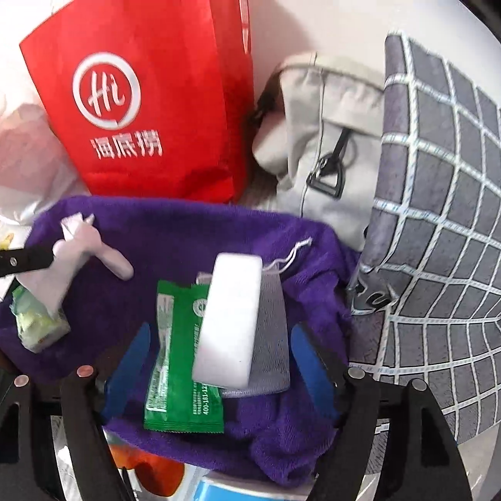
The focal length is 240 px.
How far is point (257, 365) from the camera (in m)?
0.16
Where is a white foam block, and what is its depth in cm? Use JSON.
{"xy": [223, 359], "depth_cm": 11.7}
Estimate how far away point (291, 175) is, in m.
0.21
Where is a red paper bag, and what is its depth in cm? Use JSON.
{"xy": [143, 87], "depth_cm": 15.6}
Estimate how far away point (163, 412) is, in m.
0.14
